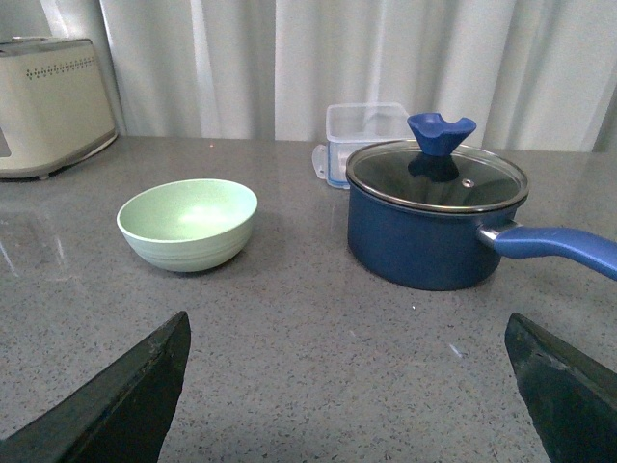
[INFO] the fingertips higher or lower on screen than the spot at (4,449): Higher.
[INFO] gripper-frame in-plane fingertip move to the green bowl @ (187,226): 0.145 meters left and 0.136 meters down.
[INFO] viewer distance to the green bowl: 0.429 meters.
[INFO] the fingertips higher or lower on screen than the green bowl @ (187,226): Lower.
